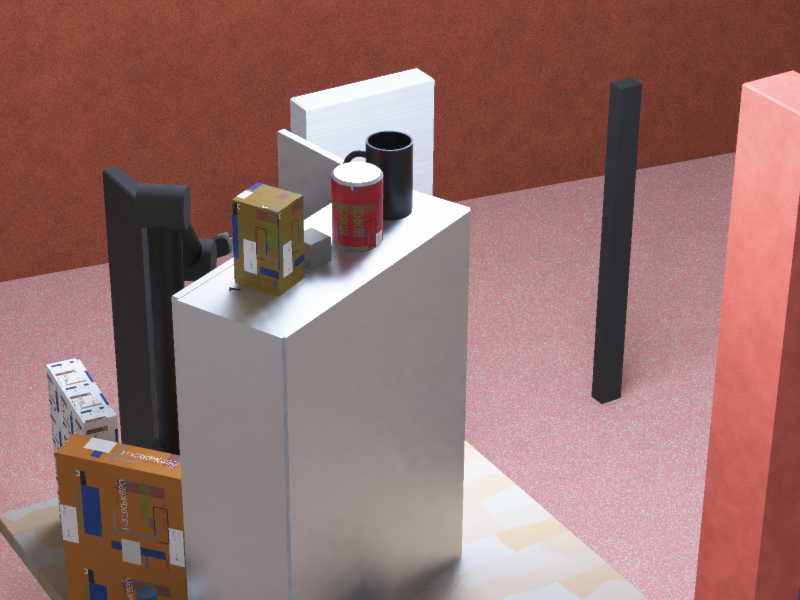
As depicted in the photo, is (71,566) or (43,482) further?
(43,482)

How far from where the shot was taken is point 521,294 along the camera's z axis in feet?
19.568

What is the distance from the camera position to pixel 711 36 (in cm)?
654.5

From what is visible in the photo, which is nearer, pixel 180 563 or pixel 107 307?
pixel 180 563

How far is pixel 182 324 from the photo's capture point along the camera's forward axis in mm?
2883

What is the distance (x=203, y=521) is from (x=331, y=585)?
21.5 centimetres

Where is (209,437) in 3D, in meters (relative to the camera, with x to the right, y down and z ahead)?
(-0.268, 0.193, 2.948)

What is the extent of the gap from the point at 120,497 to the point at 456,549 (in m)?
0.577

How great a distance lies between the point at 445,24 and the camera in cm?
616.6

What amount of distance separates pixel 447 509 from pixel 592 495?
181.4 centimetres

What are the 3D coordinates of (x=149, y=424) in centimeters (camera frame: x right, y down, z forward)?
(-53.2, 26.4, 445.3)

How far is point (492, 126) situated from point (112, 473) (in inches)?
134.86

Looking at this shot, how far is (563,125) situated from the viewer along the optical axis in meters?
6.491

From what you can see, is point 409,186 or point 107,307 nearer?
point 409,186

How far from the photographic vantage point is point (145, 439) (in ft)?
14.757

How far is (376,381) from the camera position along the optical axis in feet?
9.913

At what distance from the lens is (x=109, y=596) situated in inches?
128.31

